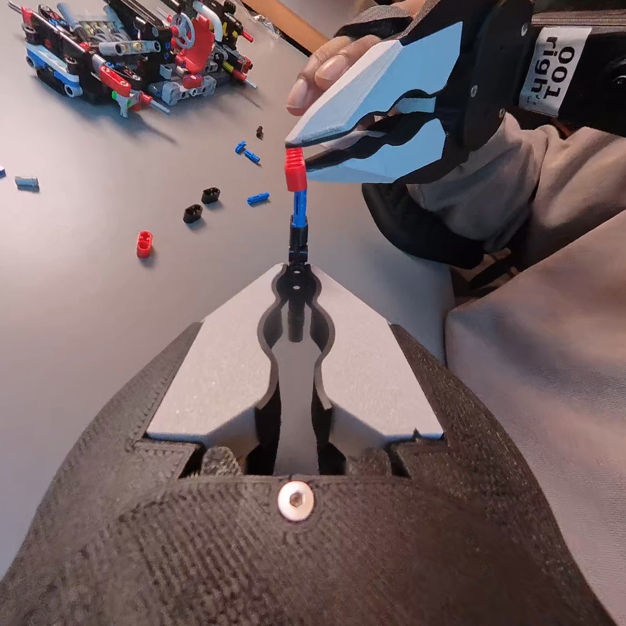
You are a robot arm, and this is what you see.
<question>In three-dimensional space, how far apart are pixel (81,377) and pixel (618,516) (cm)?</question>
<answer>27.6 cm.</answer>
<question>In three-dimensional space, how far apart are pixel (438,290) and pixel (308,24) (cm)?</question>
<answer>52.5 cm.</answer>
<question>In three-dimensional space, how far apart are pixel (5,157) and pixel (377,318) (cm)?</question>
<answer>23.1 cm.</answer>
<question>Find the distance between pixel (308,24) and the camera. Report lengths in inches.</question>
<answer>19.3 in.</answer>
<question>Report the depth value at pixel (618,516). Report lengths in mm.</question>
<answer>171 mm.</answer>
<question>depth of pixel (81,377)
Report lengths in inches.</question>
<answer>5.3 in.</answer>
